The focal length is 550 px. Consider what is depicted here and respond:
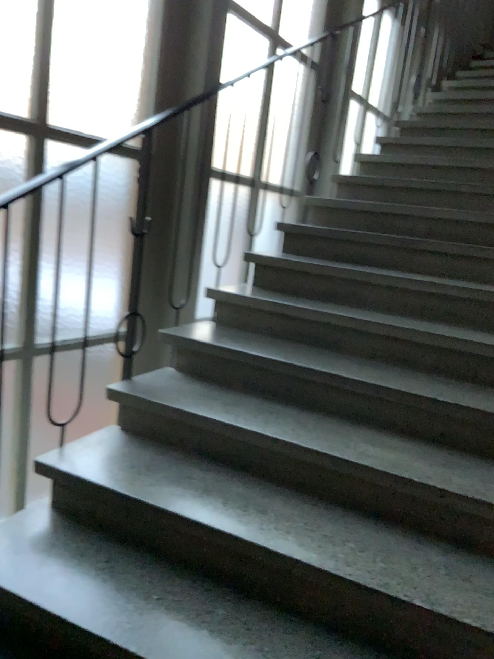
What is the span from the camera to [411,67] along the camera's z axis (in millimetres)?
4426

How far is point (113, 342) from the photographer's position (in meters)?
2.51

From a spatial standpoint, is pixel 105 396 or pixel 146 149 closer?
pixel 105 396

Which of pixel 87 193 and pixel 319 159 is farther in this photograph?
pixel 319 159

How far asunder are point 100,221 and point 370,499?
127 centimetres

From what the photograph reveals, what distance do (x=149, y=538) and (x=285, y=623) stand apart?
1.48 feet

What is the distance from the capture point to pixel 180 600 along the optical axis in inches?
54.4

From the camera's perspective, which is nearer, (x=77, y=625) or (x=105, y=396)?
(x=77, y=625)

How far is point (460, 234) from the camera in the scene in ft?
8.85

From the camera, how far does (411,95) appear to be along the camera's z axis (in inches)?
173

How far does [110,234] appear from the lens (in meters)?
1.96

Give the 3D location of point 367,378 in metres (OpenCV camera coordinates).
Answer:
(0.42, 0.19, 1.91)

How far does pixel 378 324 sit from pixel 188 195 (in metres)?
1.16

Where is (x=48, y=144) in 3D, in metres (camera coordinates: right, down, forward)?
(-0.73, -0.66, 2.06)

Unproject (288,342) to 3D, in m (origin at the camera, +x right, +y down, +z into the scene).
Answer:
(0.18, 0.08, 2.31)

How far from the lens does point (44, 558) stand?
1470mm

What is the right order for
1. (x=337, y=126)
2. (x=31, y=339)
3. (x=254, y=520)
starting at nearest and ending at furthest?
(x=254, y=520) → (x=31, y=339) → (x=337, y=126)

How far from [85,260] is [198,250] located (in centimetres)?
97

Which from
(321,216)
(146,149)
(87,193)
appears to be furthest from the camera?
(321,216)

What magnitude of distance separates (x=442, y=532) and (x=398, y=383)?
20.4 inches

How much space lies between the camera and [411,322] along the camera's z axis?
2.21 metres

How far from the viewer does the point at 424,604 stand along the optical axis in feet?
4.14

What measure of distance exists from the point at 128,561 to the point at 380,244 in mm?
1968
